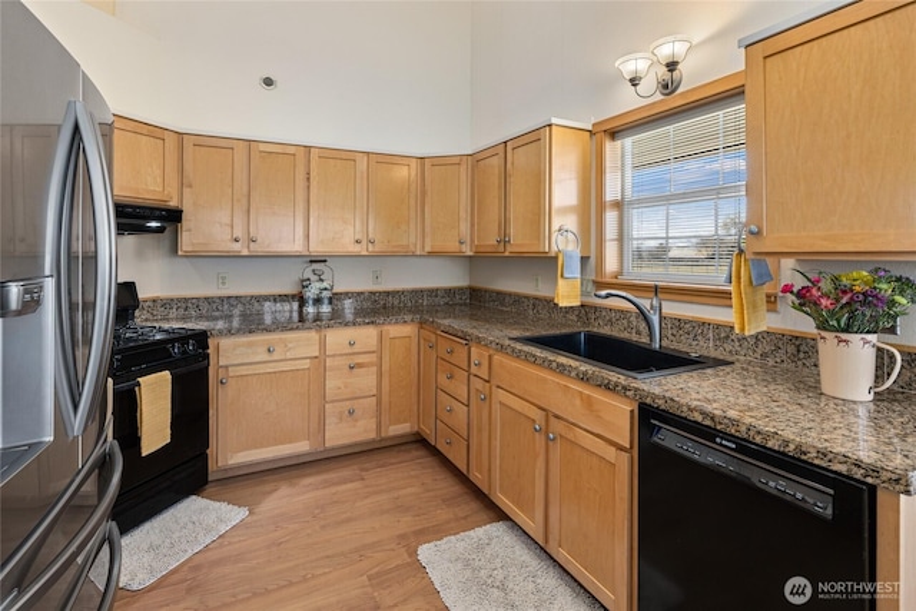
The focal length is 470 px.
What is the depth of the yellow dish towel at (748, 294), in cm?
160.9
